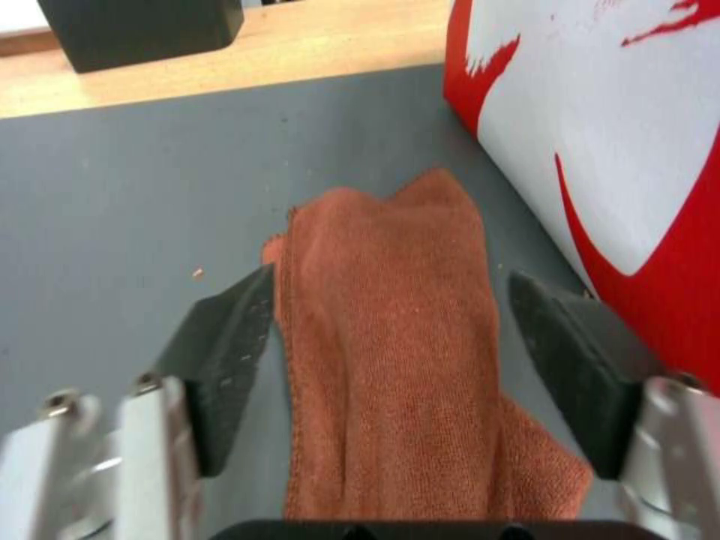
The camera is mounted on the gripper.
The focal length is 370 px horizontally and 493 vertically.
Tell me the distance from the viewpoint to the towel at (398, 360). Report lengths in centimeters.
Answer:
roughly 16.2 cm
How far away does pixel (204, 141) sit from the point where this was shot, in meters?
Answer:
roughly 0.351 m
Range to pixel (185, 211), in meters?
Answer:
roughly 0.288 m
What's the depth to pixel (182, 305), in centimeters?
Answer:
roughly 23.0 cm
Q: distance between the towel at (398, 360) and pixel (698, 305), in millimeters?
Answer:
roughly 112 mm
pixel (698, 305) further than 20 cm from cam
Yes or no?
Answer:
no
